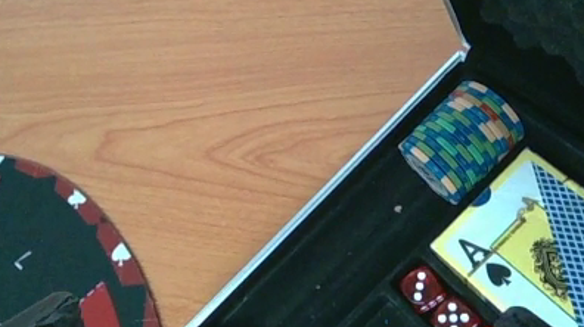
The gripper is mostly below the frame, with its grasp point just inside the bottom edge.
Prompt: For the card near (539, 245), what's the left/right correction for the gripper? [inches] A rough figure will do.
Response: right by 4

Prompt: Compute the distance along the gripper's forward axis from the finger tips to the card near (539, 245). [inches] A rough figure will do.
Response: 5

